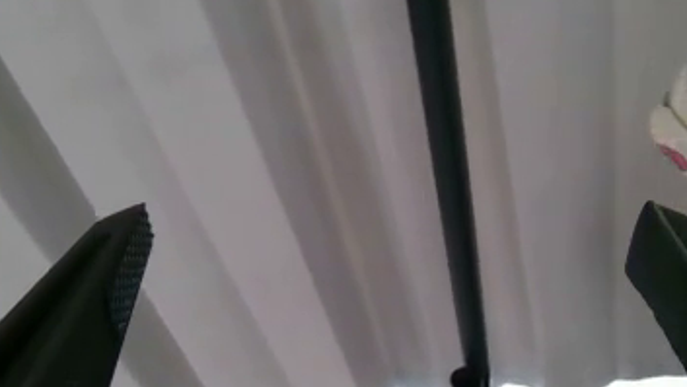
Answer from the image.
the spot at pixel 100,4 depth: 71.3 centimeters
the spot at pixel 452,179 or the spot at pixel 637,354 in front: The spot at pixel 452,179
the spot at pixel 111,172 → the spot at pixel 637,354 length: 92.2 centimeters
